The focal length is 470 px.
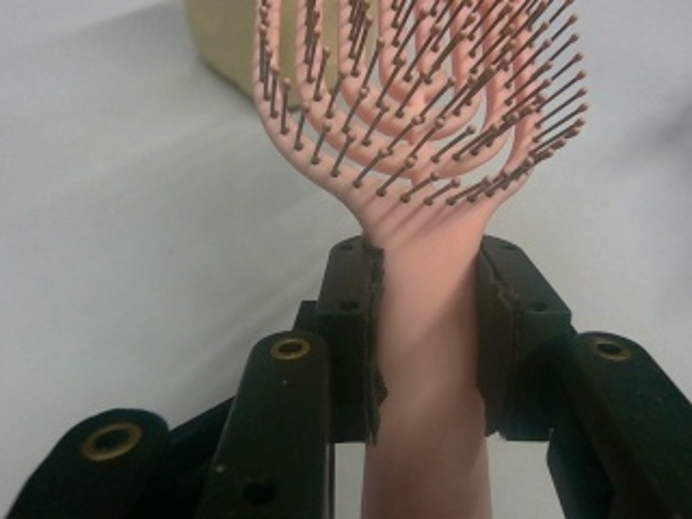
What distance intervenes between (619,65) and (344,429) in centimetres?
35.0

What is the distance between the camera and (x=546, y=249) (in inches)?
8.82

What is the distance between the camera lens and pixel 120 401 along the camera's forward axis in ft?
0.56

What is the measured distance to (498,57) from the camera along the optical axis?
8.3 cm

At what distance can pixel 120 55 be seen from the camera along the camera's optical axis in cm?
27.3

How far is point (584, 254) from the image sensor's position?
0.737 feet

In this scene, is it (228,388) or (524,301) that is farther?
(228,388)

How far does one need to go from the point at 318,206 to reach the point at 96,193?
0.10 metres

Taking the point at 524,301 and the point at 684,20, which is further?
the point at 684,20

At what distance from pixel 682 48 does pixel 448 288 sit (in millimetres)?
385

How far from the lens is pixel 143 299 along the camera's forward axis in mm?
193

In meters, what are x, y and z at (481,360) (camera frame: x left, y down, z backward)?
(-0.025, 0.019, -0.086)

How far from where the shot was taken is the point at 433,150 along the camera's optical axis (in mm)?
87

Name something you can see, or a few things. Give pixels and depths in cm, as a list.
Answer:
- brush handle (429, 347): 8.8 cm

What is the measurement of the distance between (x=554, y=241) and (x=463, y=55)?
0.17 metres

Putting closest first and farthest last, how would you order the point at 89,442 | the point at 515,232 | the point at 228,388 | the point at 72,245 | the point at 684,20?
the point at 89,442, the point at 228,388, the point at 72,245, the point at 515,232, the point at 684,20

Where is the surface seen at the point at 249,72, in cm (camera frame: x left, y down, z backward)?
(4.8, -9.5, -24.2)

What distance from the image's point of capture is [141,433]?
6.1 centimetres
